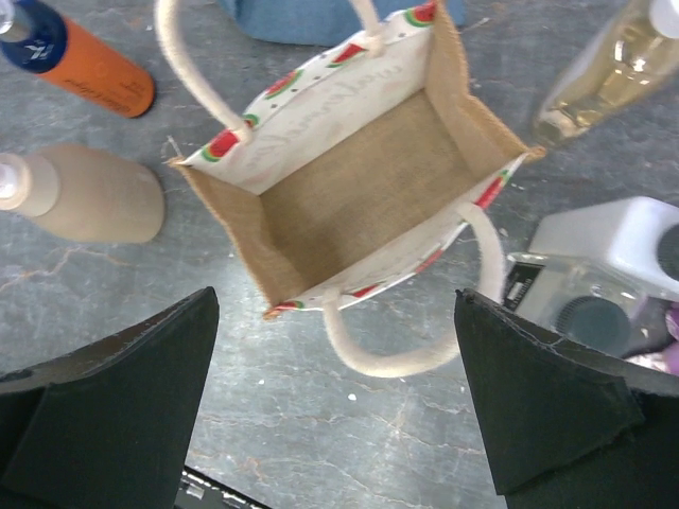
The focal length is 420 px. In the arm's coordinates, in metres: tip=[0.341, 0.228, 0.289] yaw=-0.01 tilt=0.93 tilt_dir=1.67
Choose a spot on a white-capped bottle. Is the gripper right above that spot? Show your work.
White-capped bottle: at (88, 195)
Spot straight below the gripper: (364, 286)
Offset right in the image ≈ -0.230 m
Offset up in the image ≈ 0.073 m
Image right, in the arm's axes = (cos(yaw), sin(yaw)) = (cos(-0.01), sin(-0.01)) = (1.000, -0.010)
Image up, in the arm's axes = (-sin(yaw), cos(yaw)) = (0.010, 1.000)
Move = offset right × image right + offset up × image up = -0.230 × (1.000, -0.010) + 0.073 × (0.010, 1.000) = (-0.229, 0.075) m
New position = tip + move = (0.341, 0.228) + (-0.229, 0.075) = (0.112, 0.303) m
Distance to move = √((-0.229)² + 0.075²) = 0.241 m
Lined up (within 0.02 m)? 0.241 ≥ 0.02, so no
